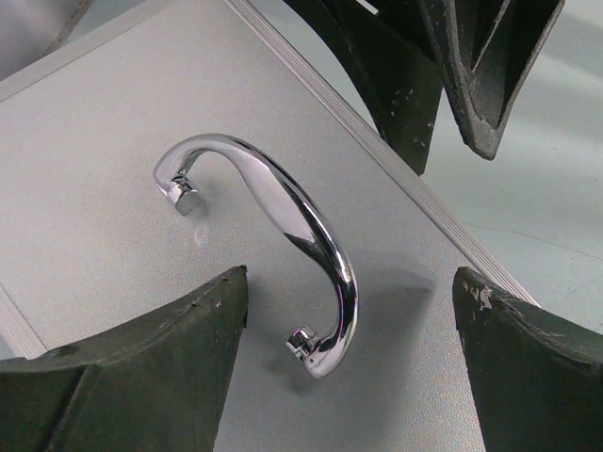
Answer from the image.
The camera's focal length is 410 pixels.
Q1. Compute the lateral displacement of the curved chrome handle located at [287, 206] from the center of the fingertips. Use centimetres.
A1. left 1.8 cm

